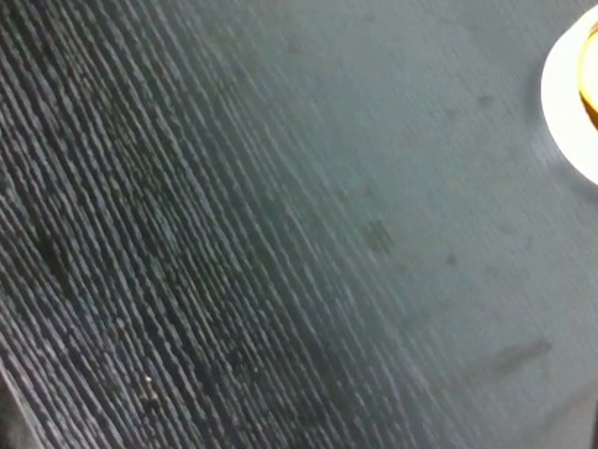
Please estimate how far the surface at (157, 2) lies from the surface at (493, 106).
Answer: 6.0 inches
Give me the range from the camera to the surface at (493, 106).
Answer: 15.5 inches
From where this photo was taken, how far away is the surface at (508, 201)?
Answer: 15.1 inches
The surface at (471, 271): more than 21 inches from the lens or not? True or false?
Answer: false
